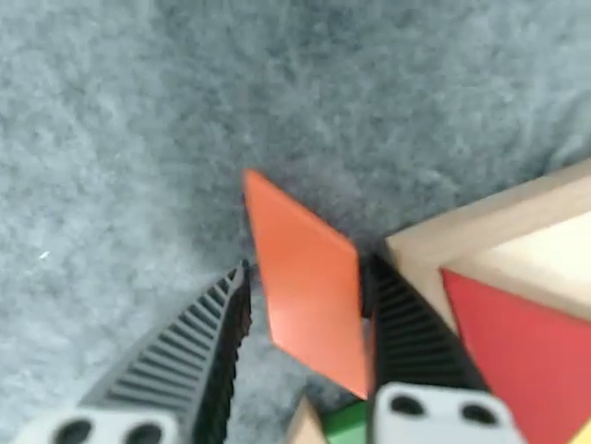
Q: Which one is more distant from the lens: the spot at x=532, y=215 or the spot at x=575, y=395?
A: The spot at x=575, y=395 is the farther one.
Q: Which is farther from the spot the photo was taken from, the orange parallelogram near x=305, y=286 or the spot at x=300, y=408?
A: Probably the spot at x=300, y=408.
Q: Depth of the spot at x=400, y=426 from the viewer?
A: About 69 mm.
